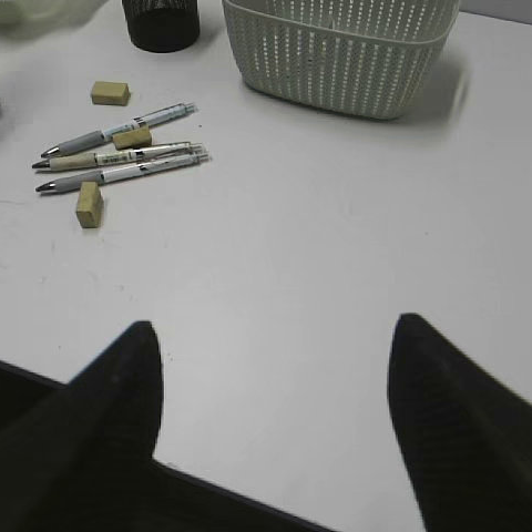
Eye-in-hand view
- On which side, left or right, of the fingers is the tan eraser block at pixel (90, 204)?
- left
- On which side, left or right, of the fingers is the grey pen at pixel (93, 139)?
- left
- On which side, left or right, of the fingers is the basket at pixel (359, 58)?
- right
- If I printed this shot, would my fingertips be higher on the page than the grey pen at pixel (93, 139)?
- no
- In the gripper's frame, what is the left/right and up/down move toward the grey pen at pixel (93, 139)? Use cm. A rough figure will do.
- left: 16cm and down: 4cm
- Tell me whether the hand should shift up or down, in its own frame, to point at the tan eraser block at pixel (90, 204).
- down
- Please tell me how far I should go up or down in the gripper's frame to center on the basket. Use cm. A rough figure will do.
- up: 3cm
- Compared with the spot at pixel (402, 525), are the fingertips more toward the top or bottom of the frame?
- top
